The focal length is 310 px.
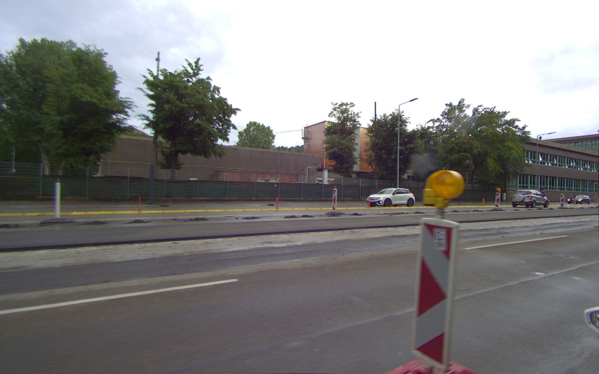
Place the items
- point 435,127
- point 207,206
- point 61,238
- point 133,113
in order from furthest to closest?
point 435,127 → point 133,113 → point 207,206 → point 61,238

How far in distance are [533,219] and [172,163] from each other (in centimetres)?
2418

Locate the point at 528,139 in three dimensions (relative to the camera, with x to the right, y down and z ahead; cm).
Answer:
(3933, -831, 5324)

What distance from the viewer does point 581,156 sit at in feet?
217

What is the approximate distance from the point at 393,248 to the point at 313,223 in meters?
4.08

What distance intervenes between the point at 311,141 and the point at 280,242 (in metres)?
52.6

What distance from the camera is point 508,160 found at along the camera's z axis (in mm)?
45281

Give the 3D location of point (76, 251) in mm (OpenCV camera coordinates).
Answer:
(-4936, 1306, 6741)

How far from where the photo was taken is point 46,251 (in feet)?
21.8

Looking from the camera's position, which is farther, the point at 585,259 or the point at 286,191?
the point at 286,191

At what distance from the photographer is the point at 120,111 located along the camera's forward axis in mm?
21855

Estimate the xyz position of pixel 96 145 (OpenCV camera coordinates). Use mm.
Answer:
(-13974, -2857, 20883)

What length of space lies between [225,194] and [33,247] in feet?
65.7

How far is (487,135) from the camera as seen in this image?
42590 millimetres

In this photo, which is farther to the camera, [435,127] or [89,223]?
[435,127]

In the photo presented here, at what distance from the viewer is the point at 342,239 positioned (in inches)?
343

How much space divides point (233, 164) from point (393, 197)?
2981 cm

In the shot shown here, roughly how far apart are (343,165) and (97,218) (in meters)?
26.8

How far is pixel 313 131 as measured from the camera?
2303 inches

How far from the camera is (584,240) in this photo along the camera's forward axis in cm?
953

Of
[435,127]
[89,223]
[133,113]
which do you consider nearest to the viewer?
[89,223]

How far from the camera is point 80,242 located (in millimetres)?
7246

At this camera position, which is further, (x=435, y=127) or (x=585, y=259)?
(x=435, y=127)
